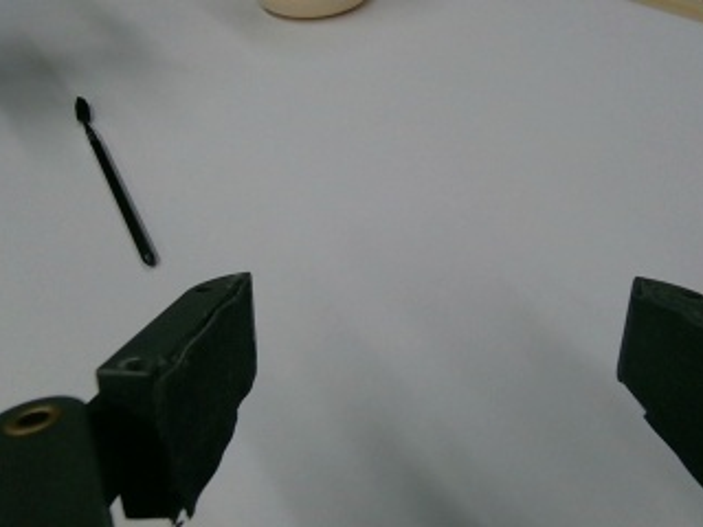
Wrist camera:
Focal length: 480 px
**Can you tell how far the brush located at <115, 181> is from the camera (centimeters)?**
27.2 centimeters or so.

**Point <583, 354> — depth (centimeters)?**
Depth: 17.1 centimeters.

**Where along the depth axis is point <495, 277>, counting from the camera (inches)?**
About 7.8 inches from the camera.

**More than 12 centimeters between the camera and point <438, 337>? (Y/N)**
Y.

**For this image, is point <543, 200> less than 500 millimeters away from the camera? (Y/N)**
Y.

